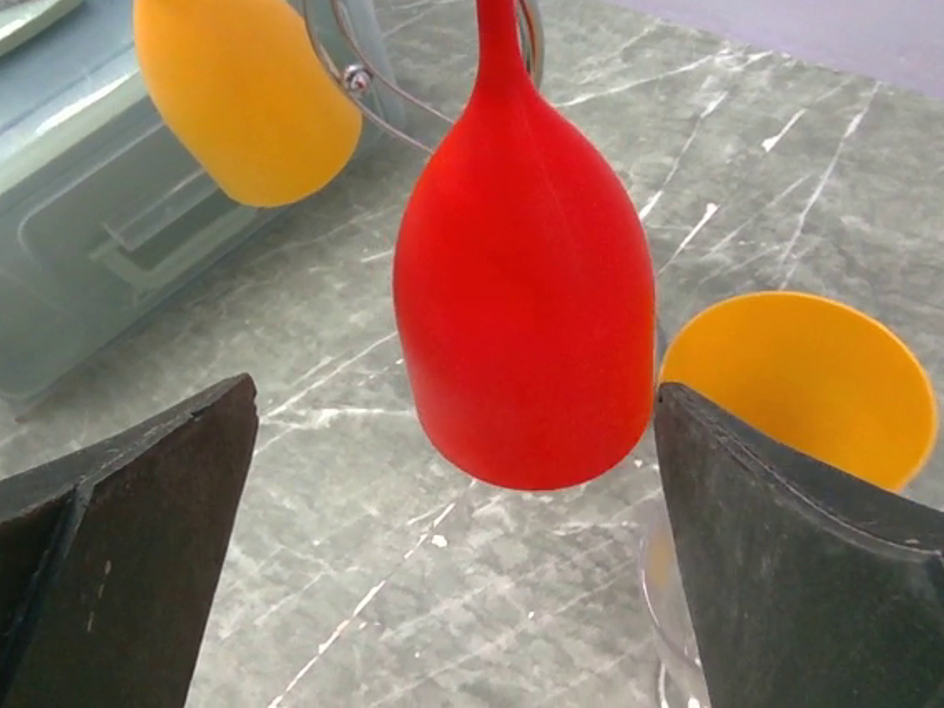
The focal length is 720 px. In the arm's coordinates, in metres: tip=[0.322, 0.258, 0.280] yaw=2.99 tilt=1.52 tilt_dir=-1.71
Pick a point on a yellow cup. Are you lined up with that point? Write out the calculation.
Yellow cup: pixel (781, 354)
Where the gripper would land if lowered straight down: (611, 661)
Offset right in the picture: about 0.090 m
Offset up in the picture: about 0.078 m
Picture right, in the arm's axes = (cos(yaw), sin(yaw)) = (cos(2.99), sin(2.99)) = (-0.989, 0.151)
Picture up, in the arm's axes = (-sin(yaw), cos(yaw)) = (-0.151, -0.989)
Move = offset right * picture right + offset up * picture up = 0.090 * (-0.989, 0.151) + 0.078 * (-0.151, -0.989) = (-0.101, -0.064) m
Target = tip + move = (0.322, 0.258) + (-0.101, -0.064) = (0.221, 0.194) m
Length of the move = sqrt((-0.101)^2 + (-0.064)^2) = 0.120 m
Lined up (within 0.02 m)? 0.120 >= 0.02, so no
